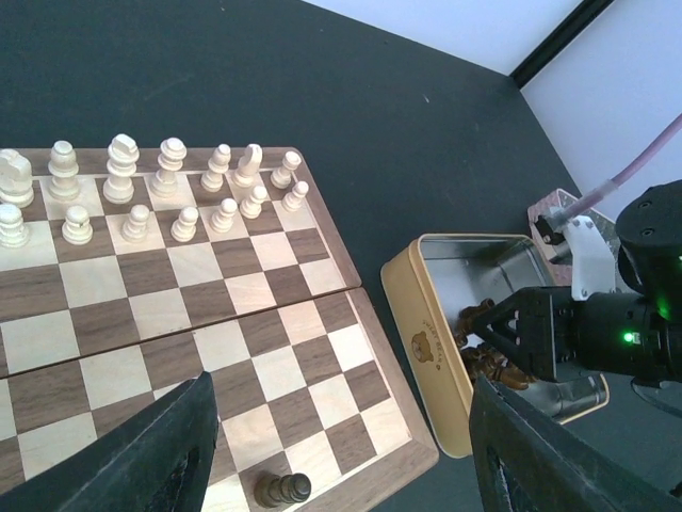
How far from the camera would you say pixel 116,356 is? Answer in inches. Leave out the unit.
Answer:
9.2
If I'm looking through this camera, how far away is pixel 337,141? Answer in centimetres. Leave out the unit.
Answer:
46.2
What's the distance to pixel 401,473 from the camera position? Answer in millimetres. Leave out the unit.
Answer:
286
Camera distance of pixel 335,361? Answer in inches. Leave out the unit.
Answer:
11.9
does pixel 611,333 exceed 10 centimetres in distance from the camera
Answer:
yep
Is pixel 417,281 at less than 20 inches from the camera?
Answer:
yep
